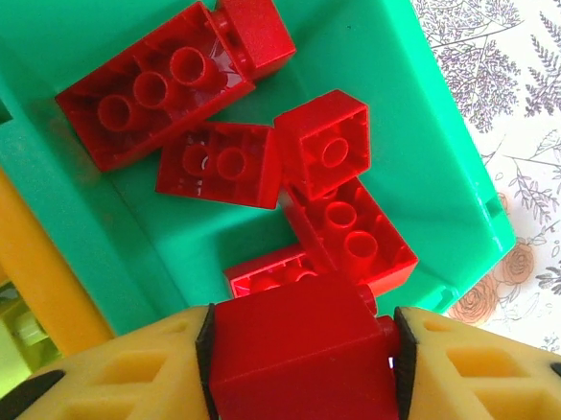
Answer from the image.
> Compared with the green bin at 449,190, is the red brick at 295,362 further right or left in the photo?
left
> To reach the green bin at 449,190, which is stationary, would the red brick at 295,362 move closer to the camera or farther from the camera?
farther
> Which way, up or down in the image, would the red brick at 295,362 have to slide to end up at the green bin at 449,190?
up
